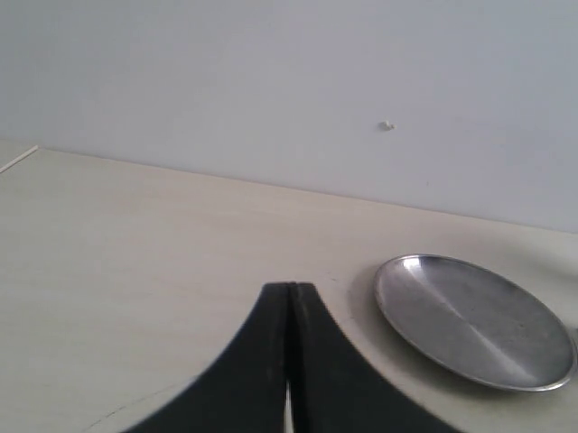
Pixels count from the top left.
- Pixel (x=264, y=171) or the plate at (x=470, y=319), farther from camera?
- I think pixel (x=264, y=171).
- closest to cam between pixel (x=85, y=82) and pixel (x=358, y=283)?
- Pixel (x=358, y=283) is closer to the camera.
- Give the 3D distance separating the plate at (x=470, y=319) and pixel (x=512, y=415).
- Around 0.114 metres.
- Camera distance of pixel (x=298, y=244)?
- 0.555 metres.
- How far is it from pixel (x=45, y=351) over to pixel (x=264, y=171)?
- Just about 0.404 metres.
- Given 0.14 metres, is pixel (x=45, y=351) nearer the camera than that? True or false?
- false
